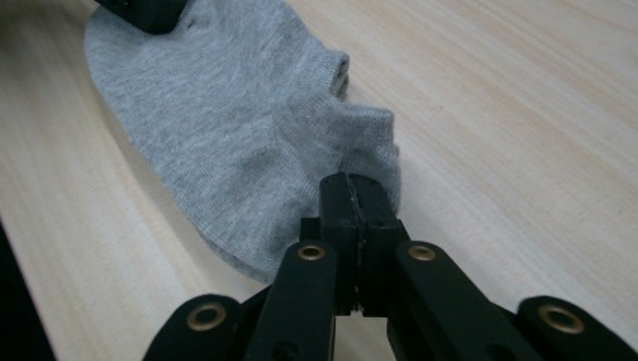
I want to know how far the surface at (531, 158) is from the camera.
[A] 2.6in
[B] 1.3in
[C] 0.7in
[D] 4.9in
[D]
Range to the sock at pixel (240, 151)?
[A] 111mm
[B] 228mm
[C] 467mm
[A]
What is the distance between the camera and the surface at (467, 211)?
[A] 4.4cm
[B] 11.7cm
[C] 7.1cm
[B]
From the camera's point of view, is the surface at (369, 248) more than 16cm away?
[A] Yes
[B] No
[B]
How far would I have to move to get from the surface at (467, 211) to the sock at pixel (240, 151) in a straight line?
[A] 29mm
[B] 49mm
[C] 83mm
[C]
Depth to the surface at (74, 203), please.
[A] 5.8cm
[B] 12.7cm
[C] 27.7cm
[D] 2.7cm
[B]
